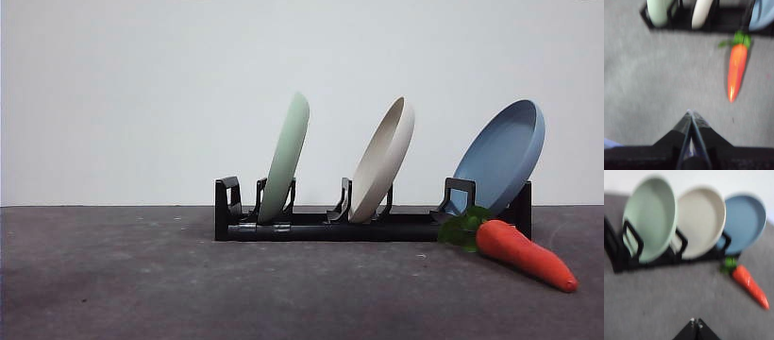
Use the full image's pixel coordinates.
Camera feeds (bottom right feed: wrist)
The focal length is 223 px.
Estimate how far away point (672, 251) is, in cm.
60.0
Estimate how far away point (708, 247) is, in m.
0.540
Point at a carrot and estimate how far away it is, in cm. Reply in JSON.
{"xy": [750, 285], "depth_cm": 59.2}
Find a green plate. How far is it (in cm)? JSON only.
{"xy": [650, 217], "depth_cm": 54.7}
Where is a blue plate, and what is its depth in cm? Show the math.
Pixel: (745, 222)
Endpoints: (745, 194), (745, 248)
Size in the image = 248 - 194 = 54 px
Physical size ≈ 17.2 cm
Depth = focal length × physical size / size in the image = 223 × 17.2 / 54 = 71.0 cm
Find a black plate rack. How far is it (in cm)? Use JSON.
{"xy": [616, 246], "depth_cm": 50.8}
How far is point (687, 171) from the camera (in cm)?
88.8
